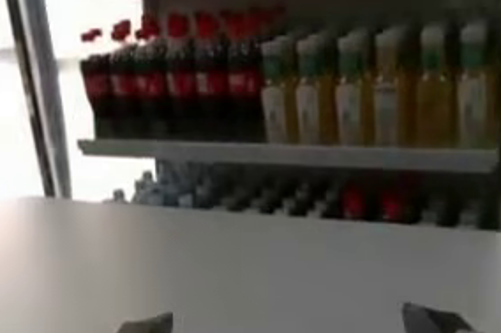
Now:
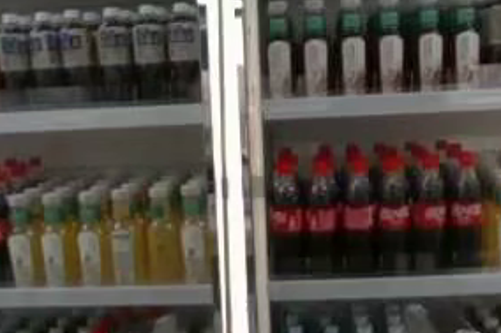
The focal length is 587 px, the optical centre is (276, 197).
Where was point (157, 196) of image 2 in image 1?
[430, 43]
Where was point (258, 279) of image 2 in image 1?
out of view
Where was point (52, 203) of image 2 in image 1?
[307, 52]
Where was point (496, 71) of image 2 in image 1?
out of view
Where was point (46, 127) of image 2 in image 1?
out of view
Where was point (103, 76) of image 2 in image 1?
out of view
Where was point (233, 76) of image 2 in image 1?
out of view
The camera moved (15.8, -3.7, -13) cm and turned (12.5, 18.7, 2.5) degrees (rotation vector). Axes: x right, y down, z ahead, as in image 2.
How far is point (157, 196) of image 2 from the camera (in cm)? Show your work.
In image 1: (430, 43)
Lens distortion: small
Without the rotation = (430, 43) rotated by (-12.5, -18.7, -2.5) degrees = (229, 176)
Shift in x = 229 - 157 = 72 px
Pixels from centre = 229 - 276 = -47 px
Depth = (focal length * move right - pixels from centre * move ahead) / shift = (587 * 15.8 - (-47) * (-13)) / 72 = (9274.6 - 611) / 72 = 8663.6 / 72 = 120.3 cm
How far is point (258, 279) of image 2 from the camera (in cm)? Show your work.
In image 1: out of view, so can't triangulate
Depth by eye: about 113.5 cm
